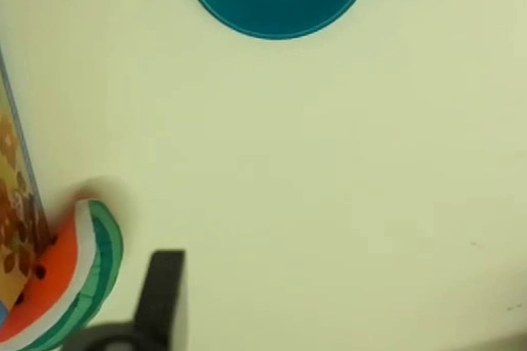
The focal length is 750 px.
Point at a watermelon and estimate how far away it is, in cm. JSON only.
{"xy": [73, 288], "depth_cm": 45.1}
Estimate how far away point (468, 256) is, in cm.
46.1
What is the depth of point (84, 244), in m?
0.45
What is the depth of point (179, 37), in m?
0.41
